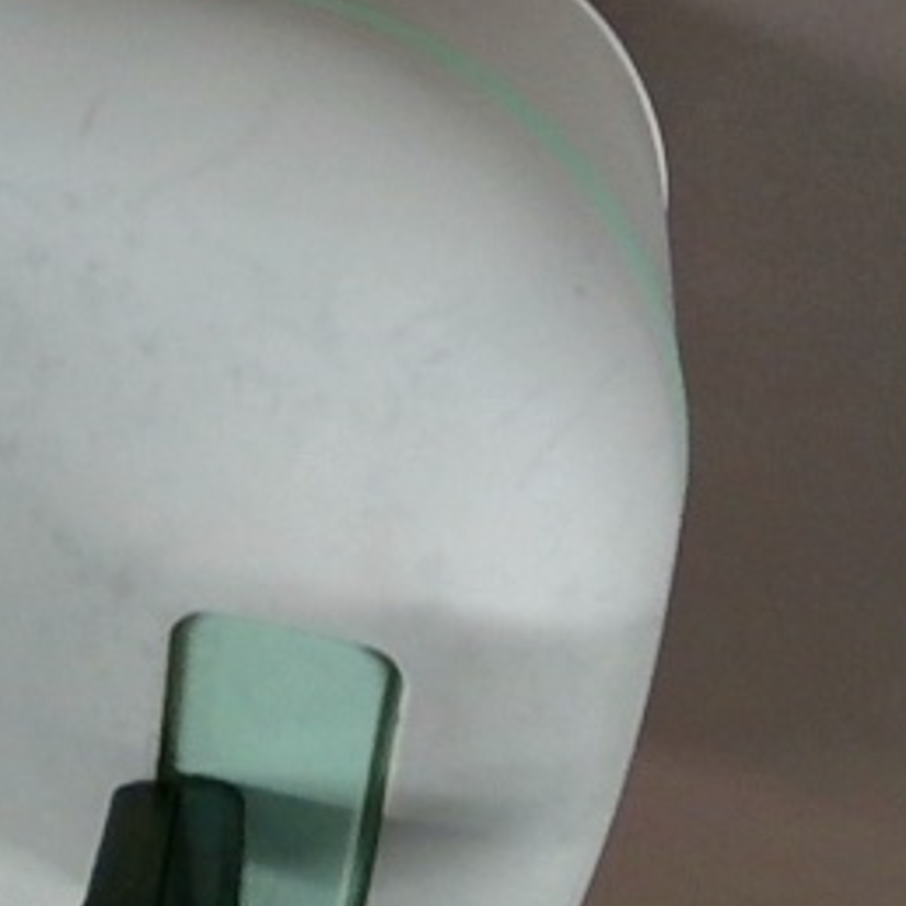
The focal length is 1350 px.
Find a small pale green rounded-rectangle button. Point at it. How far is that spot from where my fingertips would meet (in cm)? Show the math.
Where the fingertips would meet: at (190, 826), depth ≈ 15.5 cm
Small pale green rounded-rectangle button: at (295, 725), depth ≈ 14.8 cm
Ahead = object depth - fingertip depth = 14.8 - 15.5 = -0.7 cm
Right of the fingertips ≈ 1.2 cm
Down from the fingertips ≈ -1.3 cm
Total distance = √(ahead² + right² + down²) = √((-0.7)² + 1.2² + (-1.3)²) = 1.9 cm
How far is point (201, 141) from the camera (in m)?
0.131
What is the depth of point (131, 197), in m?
0.132
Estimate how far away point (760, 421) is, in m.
0.309
